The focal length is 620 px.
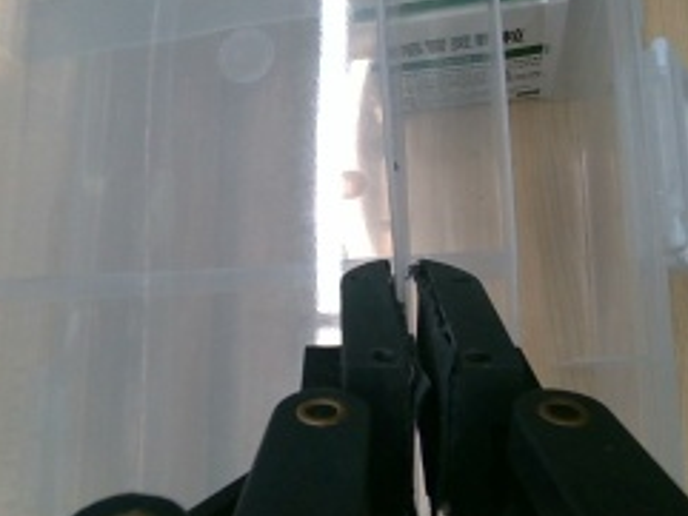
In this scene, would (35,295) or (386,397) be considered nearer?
(386,397)

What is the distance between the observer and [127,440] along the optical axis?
0.206 metres

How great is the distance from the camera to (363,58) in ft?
0.659

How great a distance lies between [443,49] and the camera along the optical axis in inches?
9.65

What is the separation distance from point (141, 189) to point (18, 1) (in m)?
0.097

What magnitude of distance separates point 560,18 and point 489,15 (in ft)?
0.086

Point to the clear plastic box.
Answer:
(89, 223)

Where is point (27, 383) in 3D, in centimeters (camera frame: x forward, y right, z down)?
(21.9, -11.4, 4.5)

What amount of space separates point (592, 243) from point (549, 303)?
0.032 metres

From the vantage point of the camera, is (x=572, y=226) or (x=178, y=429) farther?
(x=572, y=226)

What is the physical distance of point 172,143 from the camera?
21.6 centimetres

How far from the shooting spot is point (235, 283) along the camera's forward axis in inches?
8.03

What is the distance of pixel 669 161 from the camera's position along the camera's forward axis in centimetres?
17.4

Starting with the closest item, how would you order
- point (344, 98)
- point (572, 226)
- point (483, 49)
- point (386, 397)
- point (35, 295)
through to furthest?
point (386, 397) < point (344, 98) < point (35, 295) < point (483, 49) < point (572, 226)

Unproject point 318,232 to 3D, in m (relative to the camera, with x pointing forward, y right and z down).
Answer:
(0.199, -0.008, -0.008)

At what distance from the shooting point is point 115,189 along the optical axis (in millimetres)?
220

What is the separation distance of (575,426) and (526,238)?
0.212 m

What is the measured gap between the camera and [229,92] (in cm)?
21.3
